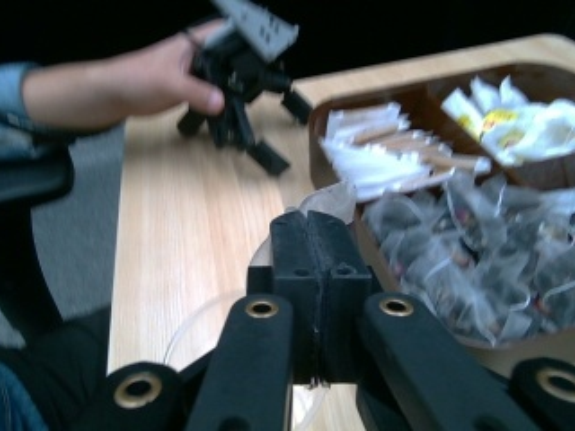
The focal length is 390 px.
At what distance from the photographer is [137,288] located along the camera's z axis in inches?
11.84

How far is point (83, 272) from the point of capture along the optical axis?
103.0cm

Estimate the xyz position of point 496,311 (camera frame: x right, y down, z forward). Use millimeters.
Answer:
(112, 52, 213)

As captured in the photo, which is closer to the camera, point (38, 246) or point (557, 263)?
point (557, 263)

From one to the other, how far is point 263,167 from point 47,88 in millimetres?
210

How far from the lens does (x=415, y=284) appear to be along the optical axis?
0.770 ft

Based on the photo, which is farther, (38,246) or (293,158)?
(38,246)

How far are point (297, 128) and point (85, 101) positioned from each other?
21.6 cm

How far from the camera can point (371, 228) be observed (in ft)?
0.852

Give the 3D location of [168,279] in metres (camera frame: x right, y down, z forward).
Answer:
(-0.095, 0.051, 0.306)

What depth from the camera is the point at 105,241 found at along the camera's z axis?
1098 millimetres

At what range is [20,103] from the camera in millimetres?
345

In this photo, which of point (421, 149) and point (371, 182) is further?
point (421, 149)

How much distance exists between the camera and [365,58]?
1161mm

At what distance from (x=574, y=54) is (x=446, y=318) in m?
0.487

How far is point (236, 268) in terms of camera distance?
1.013 ft

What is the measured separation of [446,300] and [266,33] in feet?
0.811

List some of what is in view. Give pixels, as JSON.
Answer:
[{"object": "translucent tea bag", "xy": [329, 198]}]
